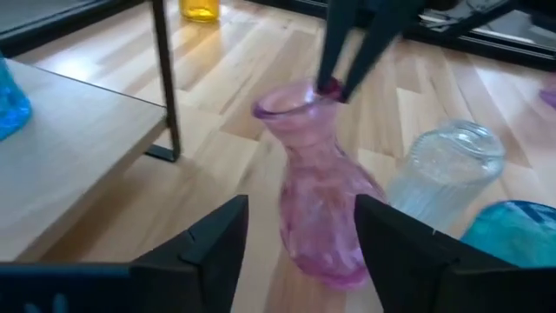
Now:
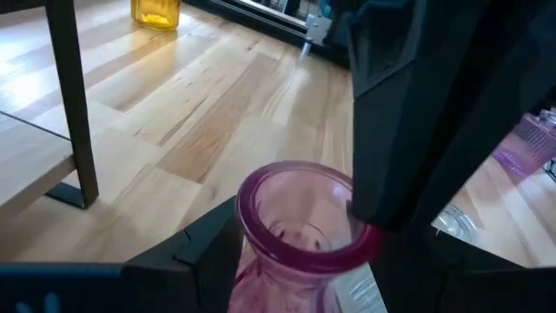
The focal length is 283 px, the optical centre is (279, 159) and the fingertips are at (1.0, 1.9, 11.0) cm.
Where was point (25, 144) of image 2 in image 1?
[132, 112]
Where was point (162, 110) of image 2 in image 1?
[217, 88]
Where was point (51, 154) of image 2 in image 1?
[152, 116]
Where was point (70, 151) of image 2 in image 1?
[165, 114]
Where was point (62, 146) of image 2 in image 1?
[159, 111]
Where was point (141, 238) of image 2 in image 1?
[217, 182]
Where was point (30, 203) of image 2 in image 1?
[135, 159]
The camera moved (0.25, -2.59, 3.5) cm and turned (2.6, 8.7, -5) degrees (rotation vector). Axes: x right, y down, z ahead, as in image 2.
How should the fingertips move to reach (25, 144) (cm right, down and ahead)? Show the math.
Same point in image 1: (132, 112)
Lens distortion: small
Corrected for the turn = (132, 112) rotated by (-2.6, -8.7, 5) degrees = (79, 106)
Shift in x = 79 - 25 = 54 px
Pixels from centre = 79 - 279 = -200 px
Depth = (focal length * move right - pixels from centre * move ahead) / shift = (283 * 0.25 - (-200) * 3.5) / 54 = (70.75 - (-700)) / 54 = 770.75 / 54 = 14.3 cm
Right of the camera: about -13.1 cm
Down from the camera: about -0.7 cm
Offset = (right, down, depth) - fingertips = (-13.1, -0.7, 14.3) - (1.0, 1.9, 11.0) = (-14.1, -2.6, 3.3) cm
Between the fingers? no
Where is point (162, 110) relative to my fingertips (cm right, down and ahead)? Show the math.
Same point in image 1: (217, 88)
Lens distortion: small
Corrected for the turn = (217, 88) rotated by (-2.6, -8.7, 5) degrees = (177, 91)
Shift in y = 91 - 110 = -19 px
Pixels from centre = 91 - 159 = -68 px
Depth = (focal length * move down - pixels from centre * move ahead) / shift = (283 * (-2.59) - (-68) * 3.5) / (-19) = (-732.97 - (-238)) / (-19) = -494.97 / (-19) = 26.1 cm
Right of the camera: about -11.0 cm
Down from the camera: about -4.5 cm
Offset = (right, down, depth) - fingertips = (-11.0, -4.5, 26.1) - (1.0, 1.9, 11.0) = (-12.0, -6.4, 15.1) cm
Between the fingers? no
